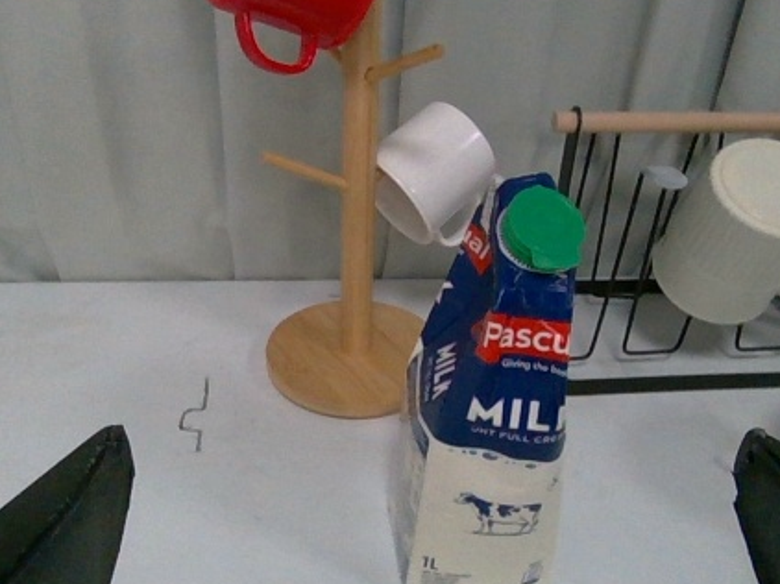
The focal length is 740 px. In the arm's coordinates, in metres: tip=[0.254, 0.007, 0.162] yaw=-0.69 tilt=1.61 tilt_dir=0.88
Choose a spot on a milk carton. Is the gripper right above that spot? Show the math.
Milk carton: pixel (477, 462)
Where the gripper would land: below the image
Gap right in the image ≈ 0.048 m
Gap up in the image ≈ 0.156 m
Image right, in the arm's axes = (cos(yaw), sin(yaw)) = (cos(-0.69), sin(-0.69)) = (0.771, -0.637)
Image up, in the arm's axes = (-sin(yaw), cos(yaw)) = (0.637, 0.771)
Move = gap right × image right + gap up × image up = 0.048 × (0.771, -0.637) + 0.156 × (0.637, 0.771) = (0.136, 0.090) m
Target = tip + move = (0.254, 0.007) + (0.136, 0.090) = (0.390, 0.097) m
Length of the move = √(0.136² + 0.090²) = 0.163 m
Lined up (within 0.02 m)? 0.163 ≥ 0.02, so no
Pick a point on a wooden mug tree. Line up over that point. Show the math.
Wooden mug tree: pixel (339, 355)
Where the gripper would land: below the image
Gap right in the image ≈ -0.011 m
Gap up in the image ≈ 0.355 m
Image right, in the arm's axes = (cos(yaw), sin(yaw)) = (cos(-0.69), sin(-0.69)) = (0.771, -0.637)
Image up, in the arm's axes = (-sin(yaw), cos(yaw)) = (0.637, 0.771)
Move = gap right × image right + gap up × image up = -0.011 × (0.771, -0.637) + 0.355 × (0.637, 0.771) = (0.218, 0.281) m
Target = tip + move = (0.254, 0.007) + (0.218, 0.281) = (0.472, 0.288) m
Length of the move = √(0.218² + 0.281²) = 0.356 m
Lined up before the move (within 0.02 m)? 0.356 ≥ 0.02, so no
